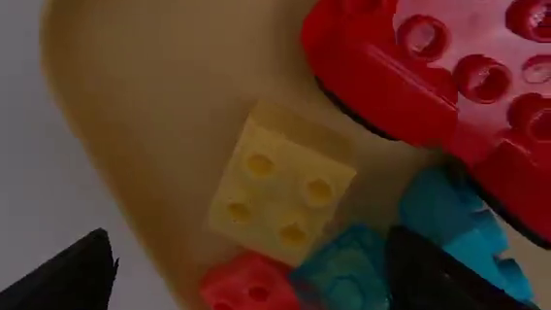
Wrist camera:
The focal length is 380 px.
What distance is there between the small red block @ (x=254, y=296) and the pale yellow block @ (x=274, y=185) in meters? 0.050 m
need width of the pale yellow block @ (x=274, y=185)
I need it in meters. 0.034 m
which is nearer, the pale yellow block @ (x=274, y=185) or the small red block @ (x=254, y=296) the pale yellow block
How far away from the viewer does the teal block @ (x=346, y=281) sit in meters? 0.122 m
